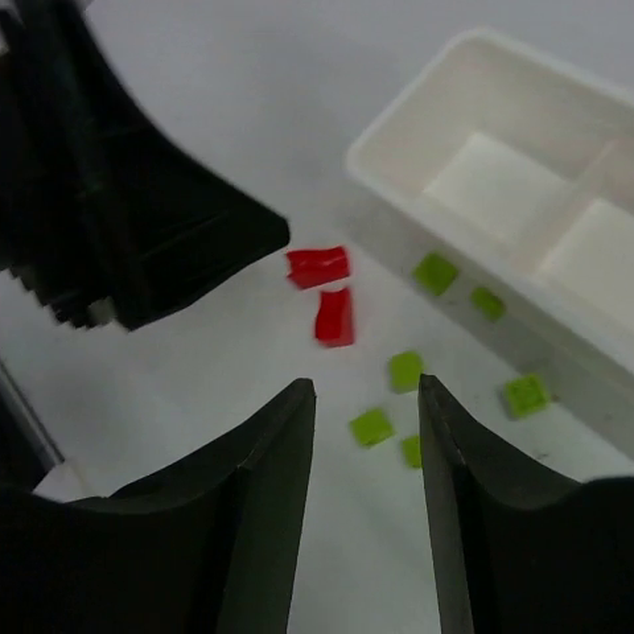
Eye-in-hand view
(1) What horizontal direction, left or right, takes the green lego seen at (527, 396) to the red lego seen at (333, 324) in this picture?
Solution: left
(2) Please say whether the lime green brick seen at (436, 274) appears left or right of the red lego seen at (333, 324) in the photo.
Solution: right
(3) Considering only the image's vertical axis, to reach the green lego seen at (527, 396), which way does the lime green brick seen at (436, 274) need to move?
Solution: down
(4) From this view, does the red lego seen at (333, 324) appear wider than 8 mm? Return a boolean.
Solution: true
